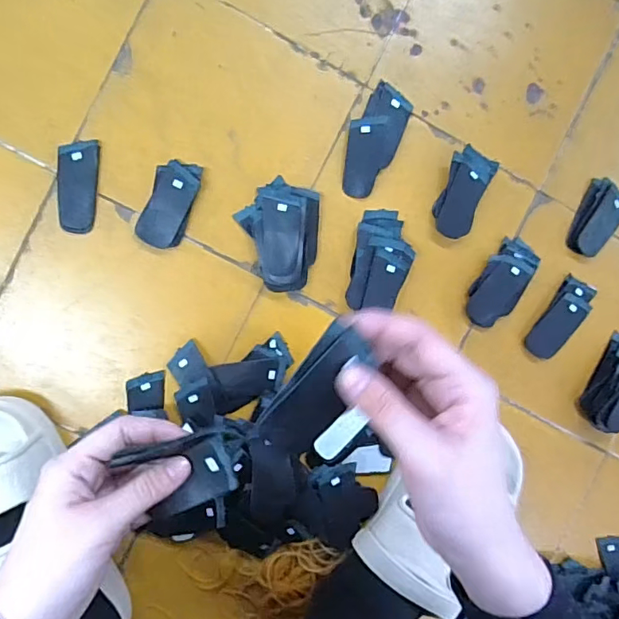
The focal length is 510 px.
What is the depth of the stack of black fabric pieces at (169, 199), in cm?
44.9
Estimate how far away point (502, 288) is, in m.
0.494
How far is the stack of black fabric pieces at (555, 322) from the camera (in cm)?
51.0
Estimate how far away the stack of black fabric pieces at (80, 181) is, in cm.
44.0
